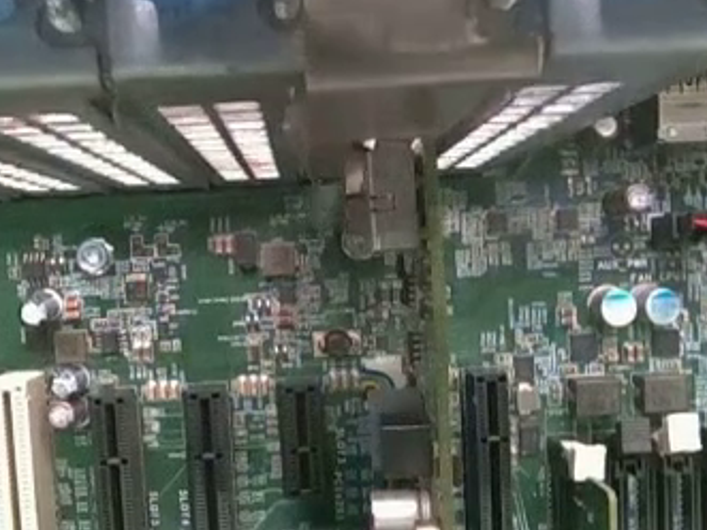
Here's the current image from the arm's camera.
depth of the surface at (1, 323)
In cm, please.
around 18.2 centimeters
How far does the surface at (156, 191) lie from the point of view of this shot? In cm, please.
around 18.3 centimeters
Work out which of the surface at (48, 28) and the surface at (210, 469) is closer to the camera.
the surface at (48, 28)
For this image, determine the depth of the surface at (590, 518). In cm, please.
around 16.8 centimeters
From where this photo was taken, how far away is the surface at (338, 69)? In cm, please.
around 8.1 centimeters
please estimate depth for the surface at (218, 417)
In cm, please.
around 18.0 centimeters
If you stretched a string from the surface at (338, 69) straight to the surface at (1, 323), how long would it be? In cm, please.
around 13.1 centimeters
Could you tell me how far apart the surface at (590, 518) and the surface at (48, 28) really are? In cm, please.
around 13.9 centimeters
